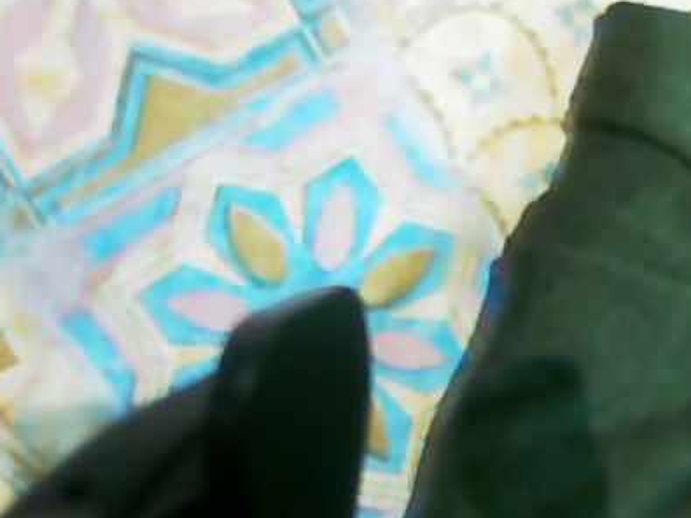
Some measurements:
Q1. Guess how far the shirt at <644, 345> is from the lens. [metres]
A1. about 0.181 metres

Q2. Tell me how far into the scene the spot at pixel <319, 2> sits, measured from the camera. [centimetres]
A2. about 22.2 centimetres

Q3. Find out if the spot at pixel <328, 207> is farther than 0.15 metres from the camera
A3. yes

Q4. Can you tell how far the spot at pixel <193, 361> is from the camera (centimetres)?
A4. about 21.5 centimetres

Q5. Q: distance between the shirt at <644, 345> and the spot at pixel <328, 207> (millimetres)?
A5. about 76 millimetres

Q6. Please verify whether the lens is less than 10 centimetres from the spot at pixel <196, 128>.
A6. no

